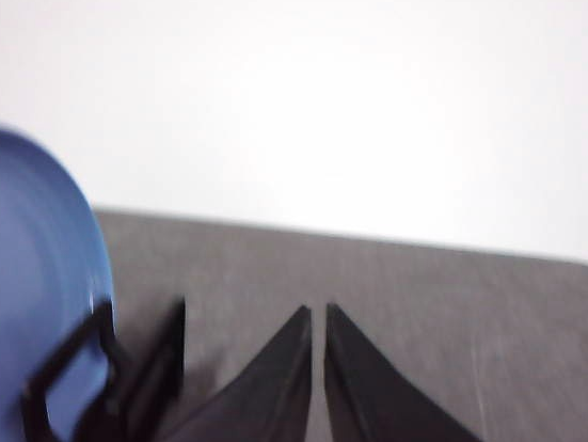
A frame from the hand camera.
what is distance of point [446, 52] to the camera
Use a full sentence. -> In this image, the depth of point [446, 52] is roughly 25 inches.
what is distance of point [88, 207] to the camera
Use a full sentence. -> In this image, the depth of point [88, 207] is roughly 15 inches.
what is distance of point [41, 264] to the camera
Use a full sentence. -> In this image, the depth of point [41, 264] is roughly 14 inches.
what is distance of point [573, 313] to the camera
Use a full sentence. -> In this image, the depth of point [573, 313] is roughly 22 inches.
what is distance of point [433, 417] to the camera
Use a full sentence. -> In this image, the depth of point [433, 417] is roughly 3 inches.
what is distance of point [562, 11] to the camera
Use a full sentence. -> In this image, the depth of point [562, 11] is roughly 23 inches.
